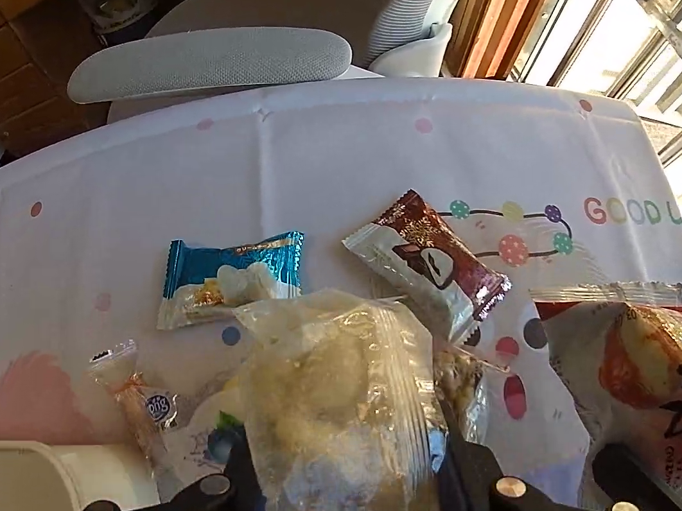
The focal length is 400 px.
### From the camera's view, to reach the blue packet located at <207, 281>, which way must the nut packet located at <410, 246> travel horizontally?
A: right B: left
B

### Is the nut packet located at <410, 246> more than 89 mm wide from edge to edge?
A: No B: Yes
A

